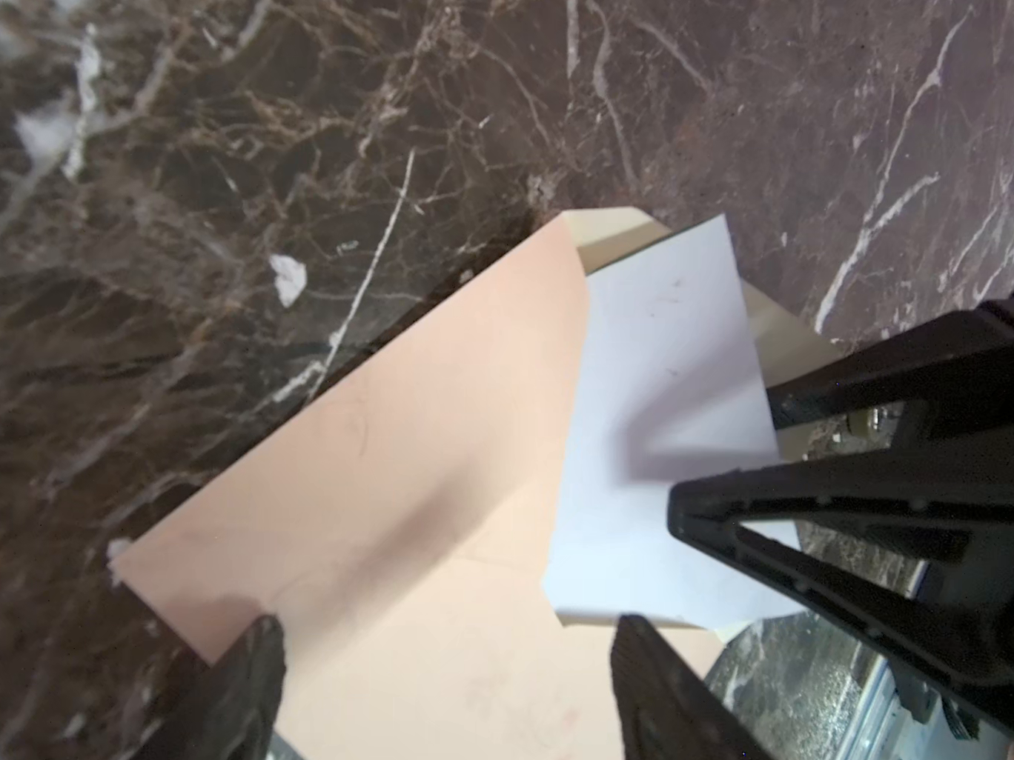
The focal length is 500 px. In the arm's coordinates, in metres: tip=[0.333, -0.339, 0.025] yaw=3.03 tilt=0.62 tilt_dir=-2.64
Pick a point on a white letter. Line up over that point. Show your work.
White letter: at (654, 392)
Going straight down, the gripper lands at: (395, 592)
Gap right in the picture ~ 0.074 m
Gap up in the picture ~ 0.037 m
Picture right, in the arm's axes = (cos(yaw), sin(yaw)) = (cos(3.03), sin(3.03)) = (-0.994, 0.111)
Picture up, in the arm's axes = (-sin(yaw), cos(yaw)) = (-0.111, -0.994)
Move = gap right * picture right + gap up * picture up = 0.074 * (-0.994, 0.111) + 0.037 * (-0.111, -0.994) = (-0.078, -0.029) m
Goal = tip + move = (0.333, -0.339) + (-0.078, -0.029) = (0.255, -0.368) m
Length of the move = sqrt((-0.078)**2 + (-0.029)**2) = 0.083 m
Already lined up (within 0.02 m)? 0.083 >= 0.02, so no
